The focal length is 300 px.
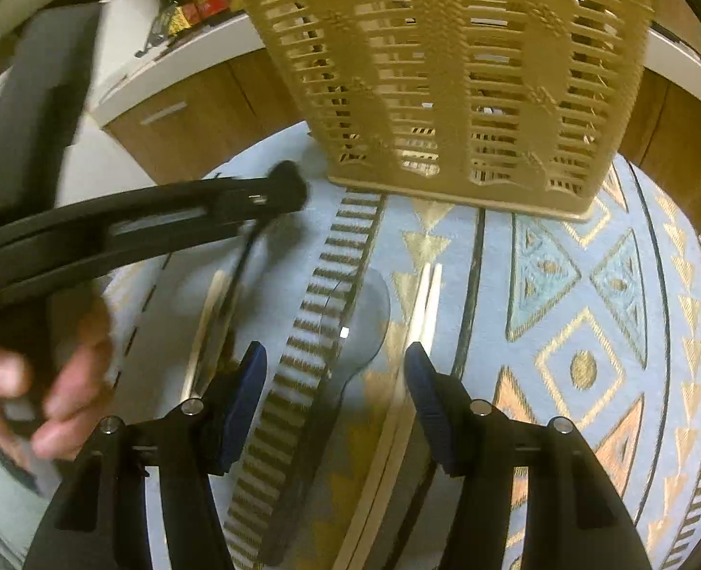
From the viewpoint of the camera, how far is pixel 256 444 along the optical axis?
0.437 ft

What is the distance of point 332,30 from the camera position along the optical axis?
0.091m

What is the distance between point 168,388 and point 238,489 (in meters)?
0.084

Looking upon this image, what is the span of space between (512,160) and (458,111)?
3.7 centimetres

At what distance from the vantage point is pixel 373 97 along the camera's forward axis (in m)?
0.121

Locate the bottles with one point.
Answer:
[193, 4]

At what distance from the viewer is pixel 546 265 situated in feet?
0.436

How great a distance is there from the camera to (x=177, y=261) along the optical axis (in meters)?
0.215

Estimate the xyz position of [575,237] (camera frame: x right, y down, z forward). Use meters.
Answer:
(0.129, -0.026, 0.133)

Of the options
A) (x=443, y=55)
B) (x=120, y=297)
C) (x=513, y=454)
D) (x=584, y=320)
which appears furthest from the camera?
(x=120, y=297)

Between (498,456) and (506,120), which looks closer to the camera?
(498,456)

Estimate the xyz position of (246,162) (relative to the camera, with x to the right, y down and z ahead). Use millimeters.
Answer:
(-95, -113, 247)

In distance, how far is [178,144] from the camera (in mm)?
460

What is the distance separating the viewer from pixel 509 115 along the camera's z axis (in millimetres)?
101

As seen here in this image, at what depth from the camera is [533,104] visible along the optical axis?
0.296ft

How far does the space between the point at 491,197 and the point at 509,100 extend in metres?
0.064

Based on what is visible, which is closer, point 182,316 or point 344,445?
point 344,445

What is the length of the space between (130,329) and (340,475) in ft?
0.669
